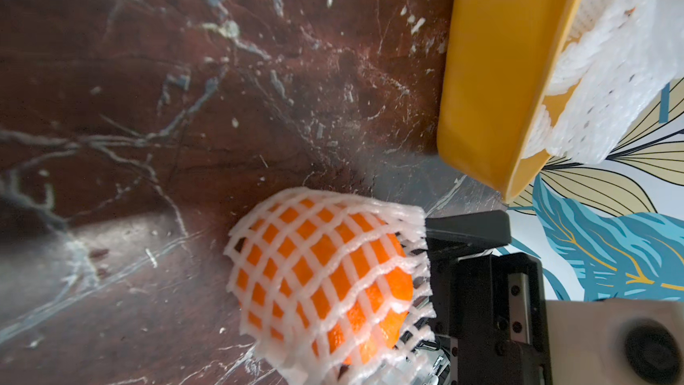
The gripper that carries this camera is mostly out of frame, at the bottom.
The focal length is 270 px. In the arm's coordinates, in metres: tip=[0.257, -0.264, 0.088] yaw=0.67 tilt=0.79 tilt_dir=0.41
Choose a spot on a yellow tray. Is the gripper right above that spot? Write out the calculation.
Yellow tray: at (511, 20)
Spot straight below the gripper: (235, 266)
Error right in the picture ≈ 0.147 m
Error up in the picture ≈ 0.091 m
Picture right, in the arm's axes = (cos(yaw), sin(yaw)) = (cos(0.67), sin(0.67)) = (0.784, 0.621)
Picture up, in the arm's axes = (-sin(yaw), cos(yaw)) = (-0.621, 0.784)
Move = error right × picture right + error up × picture up = 0.147 × (0.784, 0.621) + 0.091 × (-0.621, 0.784) = (0.059, 0.163) m
Goal = tip + move = (0.257, -0.264) + (0.059, 0.163) = (0.316, -0.101) m
Distance to move = √(0.059² + 0.163²) = 0.173 m
Lined up (within 0.02 m)? 0.173 ≥ 0.02, so no
